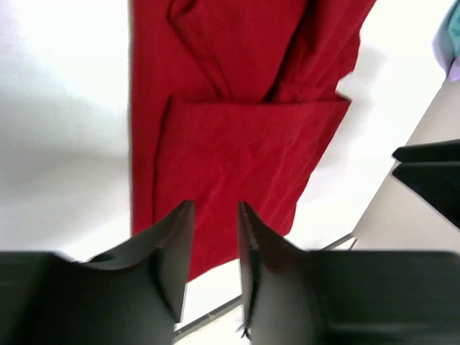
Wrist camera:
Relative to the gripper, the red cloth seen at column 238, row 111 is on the right.
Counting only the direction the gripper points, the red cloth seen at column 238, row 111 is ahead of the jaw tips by 100 mm.
